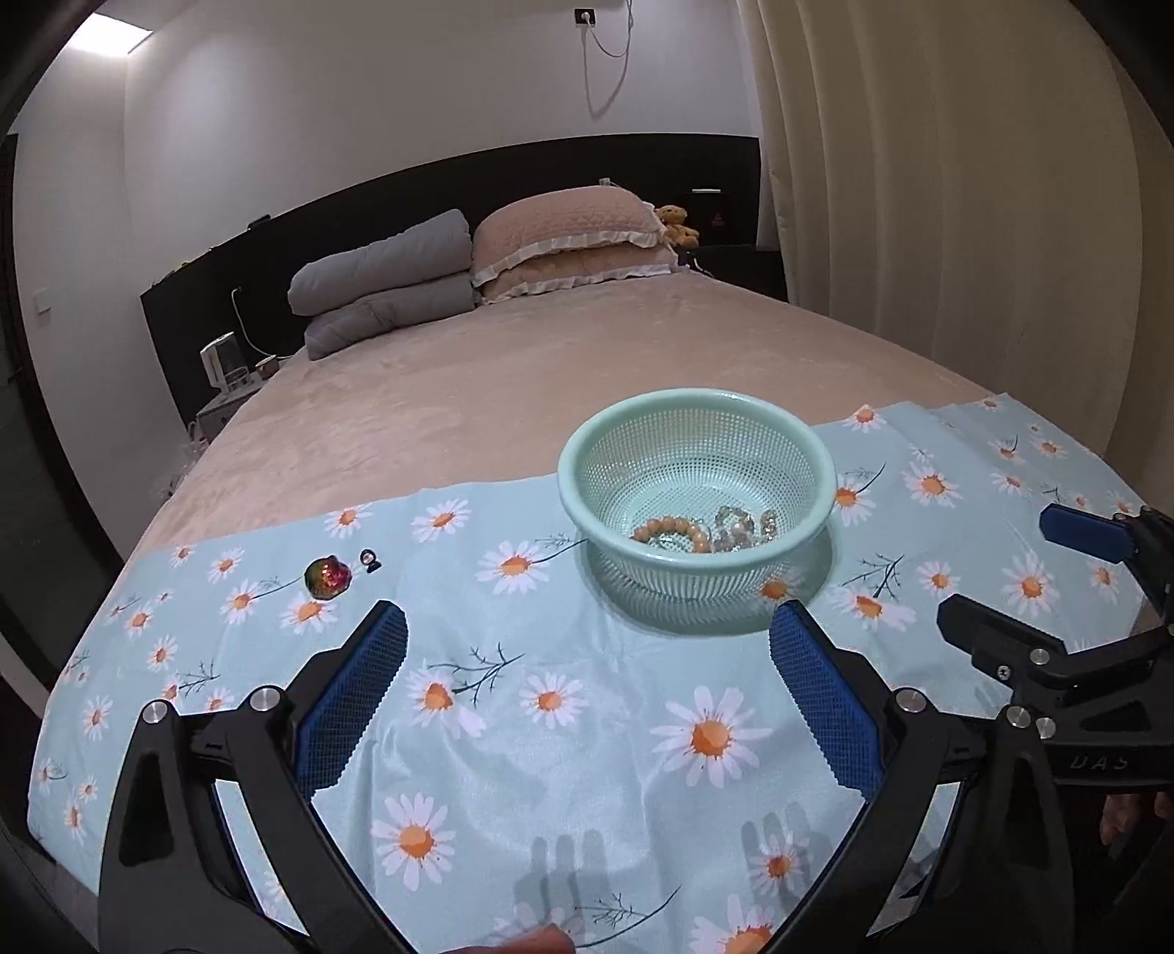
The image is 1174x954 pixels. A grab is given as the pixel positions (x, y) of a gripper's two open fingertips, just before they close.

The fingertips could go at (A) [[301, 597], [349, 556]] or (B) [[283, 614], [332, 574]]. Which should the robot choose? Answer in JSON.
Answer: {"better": "A", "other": "finger_hits_object"}

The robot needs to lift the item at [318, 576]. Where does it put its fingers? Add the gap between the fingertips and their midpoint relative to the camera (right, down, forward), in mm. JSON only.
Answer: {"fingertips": [[296, 597], [355, 556]], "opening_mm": 74, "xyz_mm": [-247, 94, 374]}

